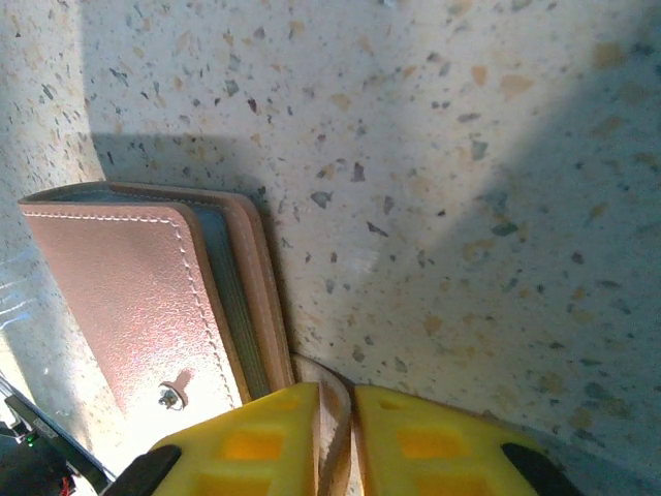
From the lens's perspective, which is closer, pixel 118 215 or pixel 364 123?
pixel 364 123

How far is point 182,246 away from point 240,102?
0.029 m

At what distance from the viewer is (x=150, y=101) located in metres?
0.090

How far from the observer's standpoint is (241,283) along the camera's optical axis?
0.086 meters

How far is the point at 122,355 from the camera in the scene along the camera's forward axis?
114 millimetres

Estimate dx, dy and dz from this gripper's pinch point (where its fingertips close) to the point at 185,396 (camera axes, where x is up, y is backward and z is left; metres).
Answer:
(-0.003, -0.011, 0.039)

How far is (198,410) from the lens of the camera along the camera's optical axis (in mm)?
104

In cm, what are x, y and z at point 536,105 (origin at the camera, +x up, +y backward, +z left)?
(1.8, -4.8, -2.5)

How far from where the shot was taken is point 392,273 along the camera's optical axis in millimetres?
71

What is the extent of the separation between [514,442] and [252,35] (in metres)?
0.079

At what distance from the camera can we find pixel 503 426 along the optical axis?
0.071 meters

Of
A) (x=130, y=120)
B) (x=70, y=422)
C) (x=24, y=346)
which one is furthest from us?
(x=70, y=422)

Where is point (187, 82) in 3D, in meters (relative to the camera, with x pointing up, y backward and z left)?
(0.034, -0.081, 0.029)

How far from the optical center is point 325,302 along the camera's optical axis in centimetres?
8.5

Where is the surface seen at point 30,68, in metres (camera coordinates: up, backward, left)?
(0.053, -0.116, 0.087)

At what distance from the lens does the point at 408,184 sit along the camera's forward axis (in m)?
0.062

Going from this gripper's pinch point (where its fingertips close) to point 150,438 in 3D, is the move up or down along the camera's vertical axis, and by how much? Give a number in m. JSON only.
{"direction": "down", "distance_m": 0.027}

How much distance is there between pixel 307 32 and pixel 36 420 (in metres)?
0.486

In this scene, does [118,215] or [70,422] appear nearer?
[118,215]

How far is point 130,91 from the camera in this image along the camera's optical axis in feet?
0.305

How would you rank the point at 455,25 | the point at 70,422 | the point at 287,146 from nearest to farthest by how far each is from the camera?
the point at 455,25
the point at 287,146
the point at 70,422

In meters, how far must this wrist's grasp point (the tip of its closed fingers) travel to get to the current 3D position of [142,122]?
0.080

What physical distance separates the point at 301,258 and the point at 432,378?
1.36 inches

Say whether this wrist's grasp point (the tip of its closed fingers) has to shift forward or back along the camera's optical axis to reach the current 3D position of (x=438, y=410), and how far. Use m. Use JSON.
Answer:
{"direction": "back", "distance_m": 0.018}

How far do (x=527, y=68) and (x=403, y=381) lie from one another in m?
0.059

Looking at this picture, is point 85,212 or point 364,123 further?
point 85,212

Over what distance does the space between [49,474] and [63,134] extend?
376 mm
